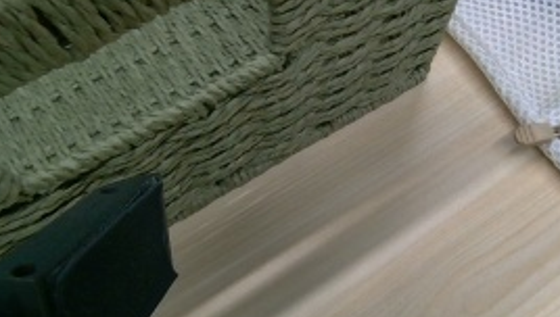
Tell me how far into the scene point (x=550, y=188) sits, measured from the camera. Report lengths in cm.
19.1 centimetres
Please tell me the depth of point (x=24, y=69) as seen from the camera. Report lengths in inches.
4.0 inches
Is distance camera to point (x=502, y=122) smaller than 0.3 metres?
yes
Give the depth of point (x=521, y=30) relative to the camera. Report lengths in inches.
8.9 inches
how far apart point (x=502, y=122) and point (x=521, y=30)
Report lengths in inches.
2.2 inches
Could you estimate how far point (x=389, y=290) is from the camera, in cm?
17.6 centimetres
